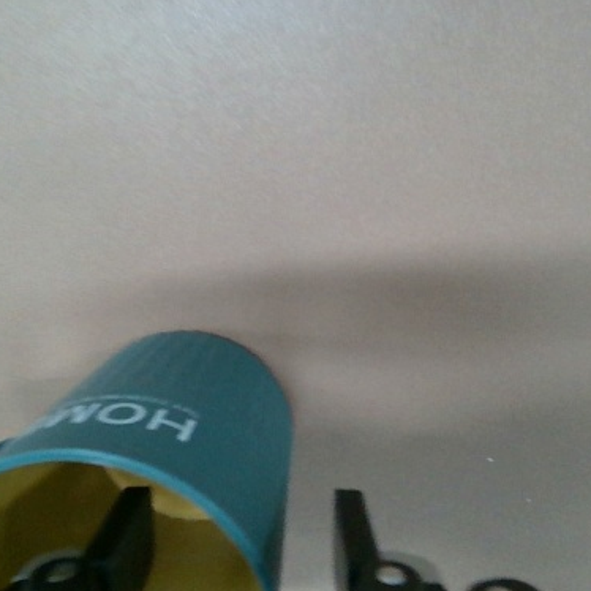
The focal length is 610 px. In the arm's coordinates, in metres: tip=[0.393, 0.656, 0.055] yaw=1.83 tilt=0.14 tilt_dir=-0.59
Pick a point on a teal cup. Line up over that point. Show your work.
Teal cup: at (180, 447)
Going straight down, the gripper lands at: (271, 431)
Error right in the image ≈ -0.011 m
Error up in the image ≈ 0.031 m (measured parallel to the ground, though from here the point appears below the landing spot)
Image right, in the arm's axes = (cos(yaw), sin(yaw)) = (cos(1.83), sin(1.83)) = (-0.256, 0.967)
Image up, in the arm's axes = (-sin(yaw), cos(yaw)) = (-0.967, -0.256)
Move = error right × image right + error up × image up = -0.011 × (-0.256, 0.967) + 0.031 × (-0.967, -0.256) = (-0.027, -0.019) m
Target = tip + move = (0.393, 0.656) + (-0.027, -0.019) = (0.366, 0.637) m
Distance to move = √((-0.027)² + (-0.019)²) = 0.033 m
Lined up to begin with (within 0.02 m)? 0.033 ≥ 0.02, so no
